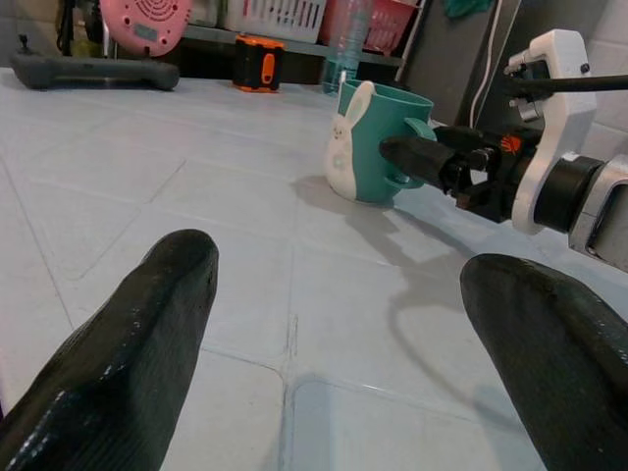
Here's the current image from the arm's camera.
- depth at the spot at 382,372: 19.2 centimetres.
- more distant of the spot at 126,135 / the spot at 209,306: The spot at 126,135.
- shallower of the spot at 371,261 and the spot at 386,47: The spot at 371,261.
- the spot at 491,335 range from camera: 9.1 centimetres.
- distance between the spot at 386,47 and the spot at 209,306: 102.3 centimetres.
- the spot at 60,31 depth (from camera): 71.4 centimetres.
- the spot at 491,335 / the spot at 382,372 distance: 11.0 centimetres.
- Distance (the spot at 126,135, the spot at 371,261): 28.4 centimetres.
